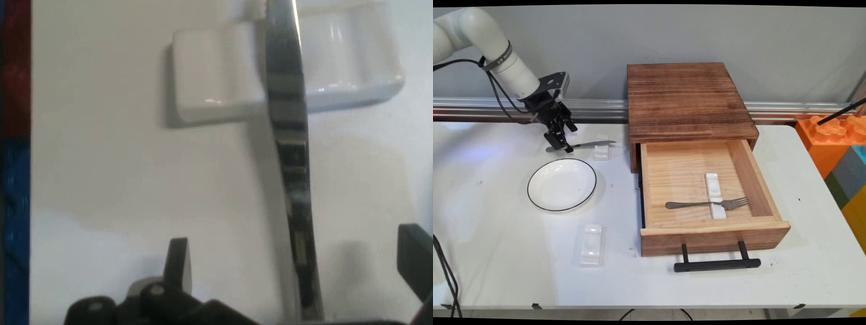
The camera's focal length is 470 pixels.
- From the camera, how far is the knife at (291, 173) in inches? Digits only.
= 9
- From the camera, how far is point (412, 114) in inches? Digits only.
= 9
- From the camera, how far is point (172, 65) in inches? Digits only.
= 9
- From the camera, how far is point (414, 174) in inches? Digits only.
= 9
- From the camera, how far is point (186, 228) in inches? Digits only.
= 9
- From the camera, how far is point (419, 222) in inches? Digits only.
= 9
- please estimate depth for point (328, 197)
Report lengths in inches. Digits only.
= 9
- What distance is point (124, 129) from the camera at in inches? Digits only.
= 9
